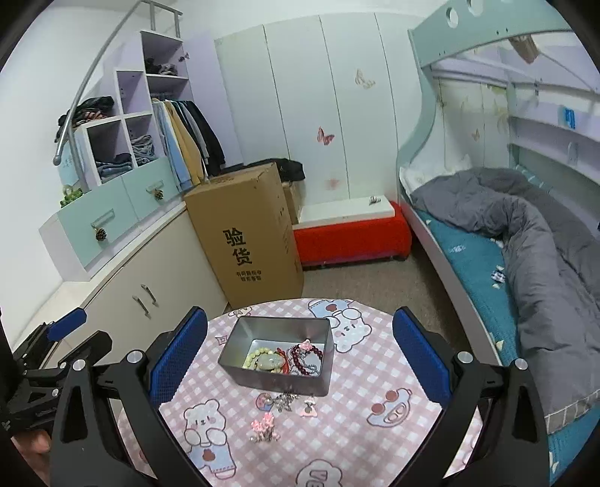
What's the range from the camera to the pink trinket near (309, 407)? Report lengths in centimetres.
approx. 25.1 cm
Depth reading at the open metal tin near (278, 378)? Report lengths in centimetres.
approx. 25.2 cm
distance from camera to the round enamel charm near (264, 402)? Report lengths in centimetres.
approx. 27.2 cm
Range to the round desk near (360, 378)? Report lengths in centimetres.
approx. 27.7 cm
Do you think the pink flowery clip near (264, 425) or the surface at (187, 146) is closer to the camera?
the pink flowery clip near (264, 425)
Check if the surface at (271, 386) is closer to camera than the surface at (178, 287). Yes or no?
yes
